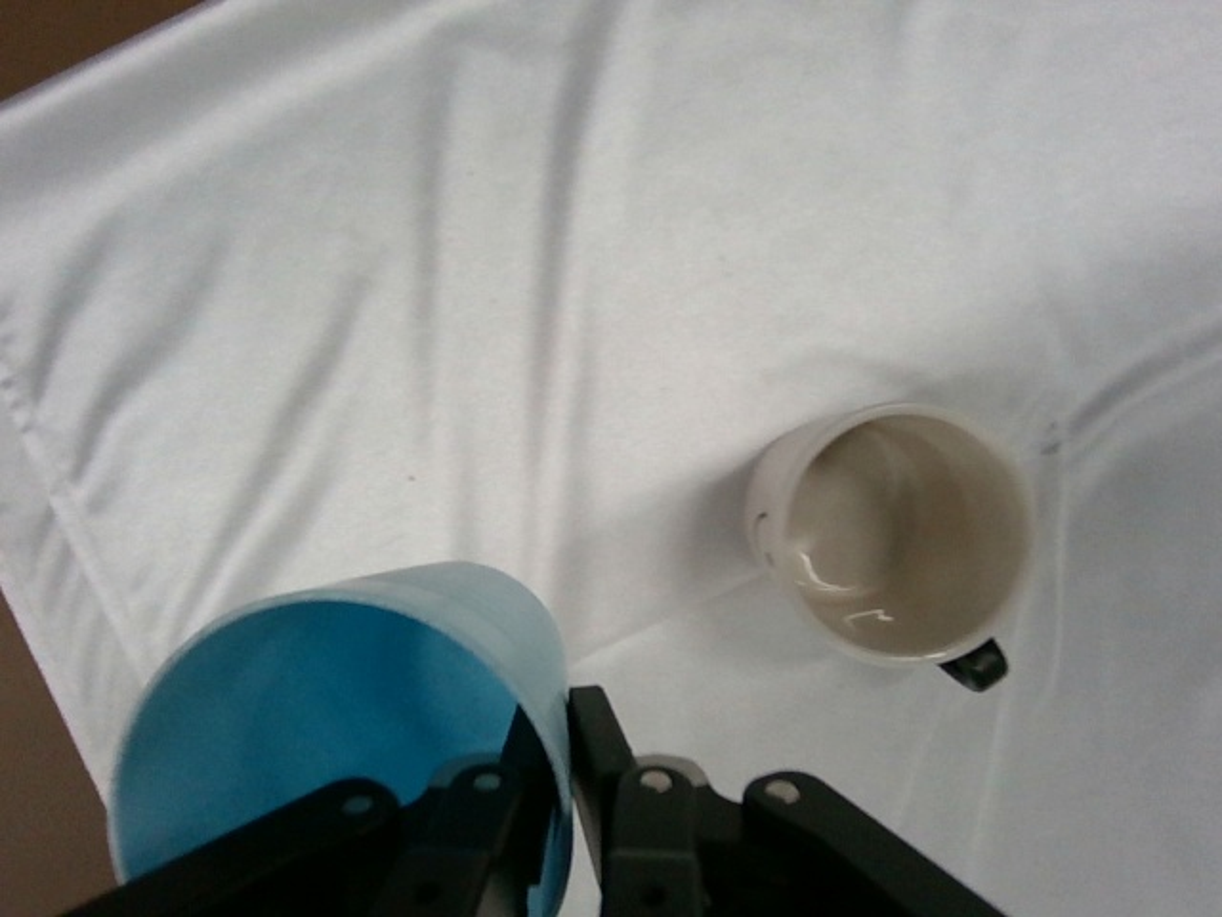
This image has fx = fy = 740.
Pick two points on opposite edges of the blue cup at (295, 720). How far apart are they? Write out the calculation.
Physical size: about 8.1 cm
Edges: (139, 706), (567, 745)
Size in pixels = sqrt((567 - 139)^2 + (745 - 706)^2) = 430 px
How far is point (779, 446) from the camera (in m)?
0.339
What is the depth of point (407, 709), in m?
0.205
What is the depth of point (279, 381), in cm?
34.4
